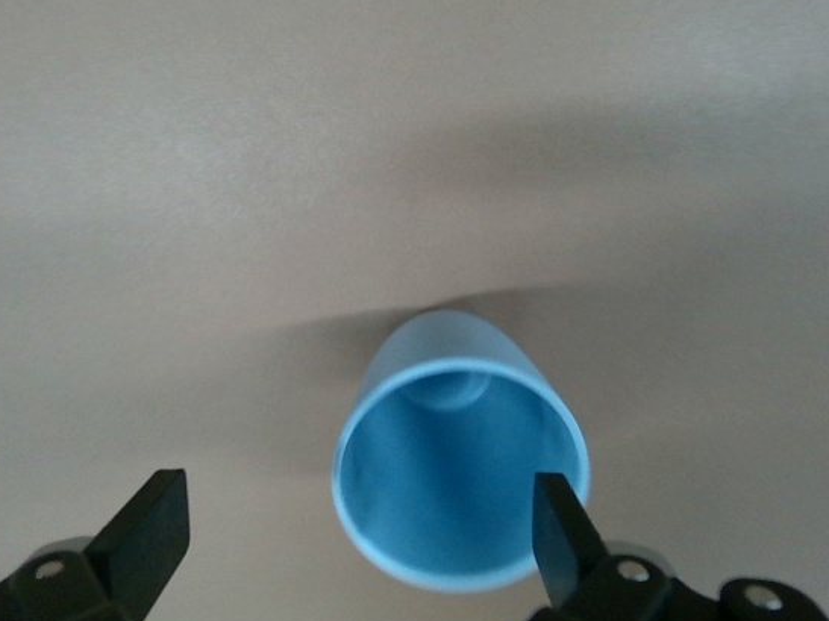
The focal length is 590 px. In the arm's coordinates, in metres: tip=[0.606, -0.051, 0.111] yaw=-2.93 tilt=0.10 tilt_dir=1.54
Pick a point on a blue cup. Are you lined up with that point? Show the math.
Blue cup: pixel (455, 423)
Where the gripper would land: (381, 372)
Offset right in the image ≈ 0.033 m
Offset up in the image ≈ -0.020 m
Image right, in the arm's axes = (cos(yaw), sin(yaw)) = (cos(-2.93), sin(-2.93)) = (-0.978, -0.210)
Image up, in the arm's axes = (-sin(yaw), cos(yaw)) = (0.210, -0.978)
Move = offset right × image right + offset up × image up = 0.033 × (-0.978, -0.210) + (-0.020) × (0.210, -0.978) = (-0.036, 0.013) m
New position = tip + move = (0.606, -0.051) + (-0.036, 0.013) = (0.570, -0.038) m
Length of the move = √((-0.036)² + 0.013²) = 0.038 m
Lined up (within 0.02 m)? 0.038 ≥ 0.02, so no
